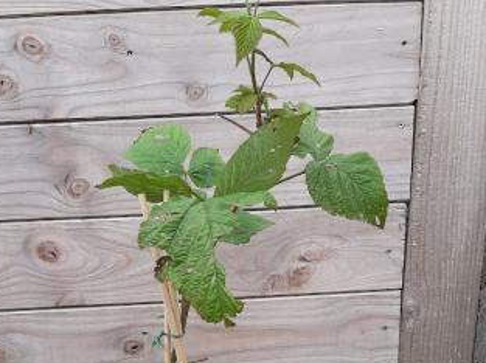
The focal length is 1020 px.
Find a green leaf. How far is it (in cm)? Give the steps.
Position in the image: (199, 247)
Endpoints: (193, 197), (210, 321)
Size in pixels = sqrt((210 - 193)^2 + (321 - 197)^2) = 125 px
Actual size: about 13.0 cm
Depth = focal length * actual size / size in pixels = 1020 * 13.0 / 125 = 106.1 cm
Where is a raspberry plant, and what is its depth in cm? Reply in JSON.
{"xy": [241, 176], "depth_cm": 110.1}
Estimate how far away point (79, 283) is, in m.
1.67
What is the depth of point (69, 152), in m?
1.58
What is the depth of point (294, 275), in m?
1.68
